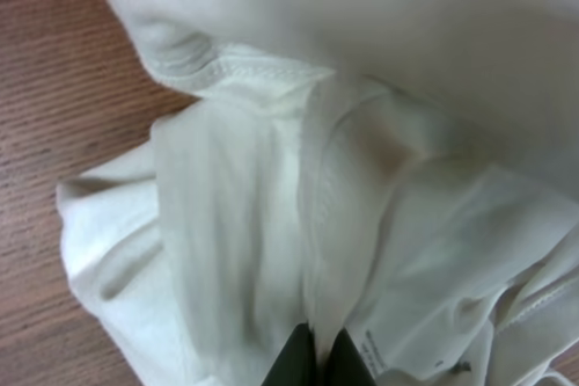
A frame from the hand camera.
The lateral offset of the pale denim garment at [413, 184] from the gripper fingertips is 3.3 centimeters to the right.
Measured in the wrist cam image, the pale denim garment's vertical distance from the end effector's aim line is 2.0 centimeters up.
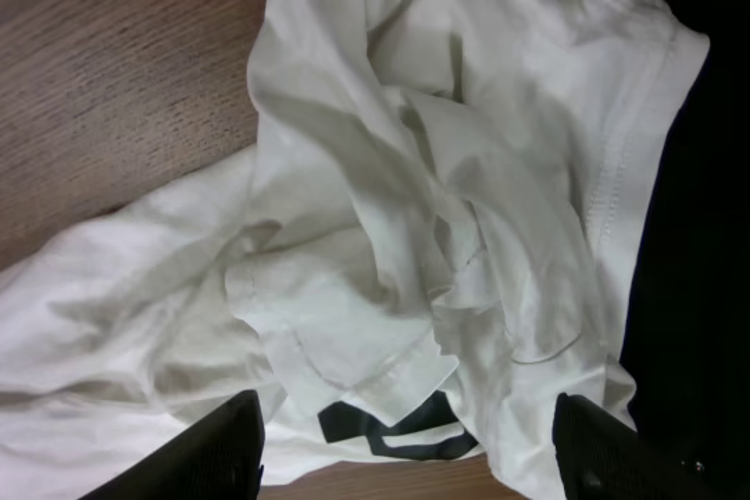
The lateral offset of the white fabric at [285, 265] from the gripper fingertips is 5.0 centimeters to the left.
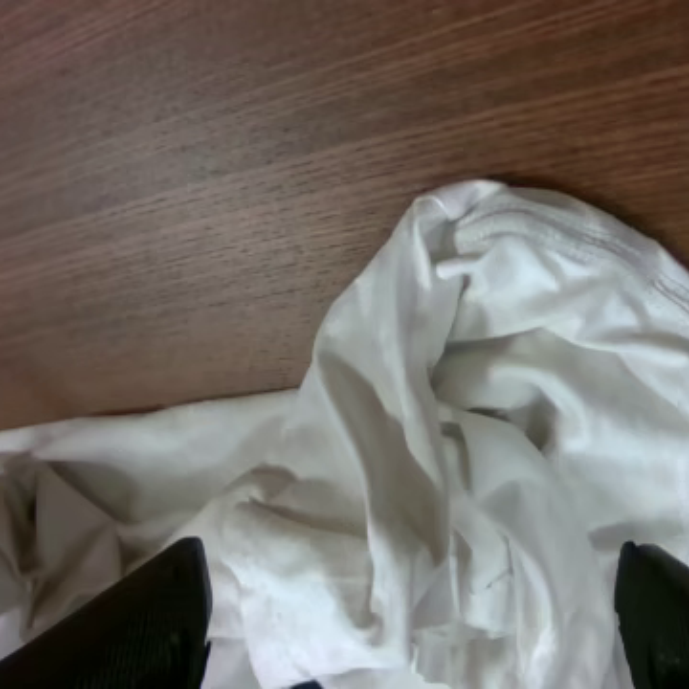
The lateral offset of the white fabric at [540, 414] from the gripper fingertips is 3.5 centimeters to the right.
